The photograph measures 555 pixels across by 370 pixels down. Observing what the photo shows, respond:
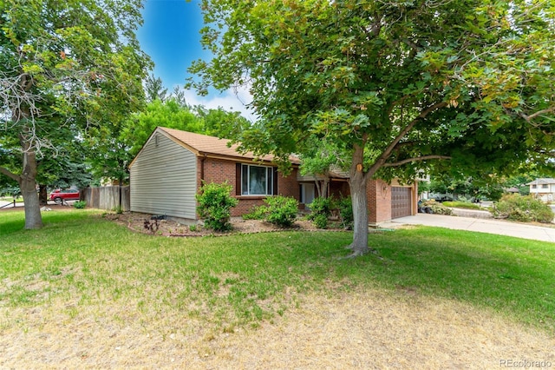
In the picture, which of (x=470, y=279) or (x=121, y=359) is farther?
(x=470, y=279)

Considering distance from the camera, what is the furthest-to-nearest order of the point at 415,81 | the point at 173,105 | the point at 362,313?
the point at 173,105, the point at 415,81, the point at 362,313

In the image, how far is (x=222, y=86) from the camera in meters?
6.35

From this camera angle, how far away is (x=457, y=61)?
3906 mm

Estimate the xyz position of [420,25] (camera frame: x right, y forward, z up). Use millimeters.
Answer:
(2509, 4613, 2799)

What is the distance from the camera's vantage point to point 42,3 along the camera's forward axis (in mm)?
8266

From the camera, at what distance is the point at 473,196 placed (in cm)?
2711

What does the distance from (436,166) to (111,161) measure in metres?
17.5

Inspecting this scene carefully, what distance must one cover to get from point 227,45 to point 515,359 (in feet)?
22.3

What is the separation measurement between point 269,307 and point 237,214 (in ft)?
26.2

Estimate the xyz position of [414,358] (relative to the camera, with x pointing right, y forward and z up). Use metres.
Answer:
(1.44, 2.75, -1.81)

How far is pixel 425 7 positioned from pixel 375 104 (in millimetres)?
1772

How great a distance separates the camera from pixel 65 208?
19.2m

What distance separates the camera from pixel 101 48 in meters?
9.91

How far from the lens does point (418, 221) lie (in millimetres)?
14219

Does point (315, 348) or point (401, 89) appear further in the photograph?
point (401, 89)

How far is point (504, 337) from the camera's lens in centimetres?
315

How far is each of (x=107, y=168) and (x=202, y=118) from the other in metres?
11.6

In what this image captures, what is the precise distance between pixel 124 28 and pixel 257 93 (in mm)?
9128

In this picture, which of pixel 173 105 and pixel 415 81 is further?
pixel 173 105

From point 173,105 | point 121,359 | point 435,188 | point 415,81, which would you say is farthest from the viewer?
point 435,188

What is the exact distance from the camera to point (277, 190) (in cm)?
1325

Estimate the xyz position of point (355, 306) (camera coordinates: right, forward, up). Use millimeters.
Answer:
(1152, 3895, -1796)
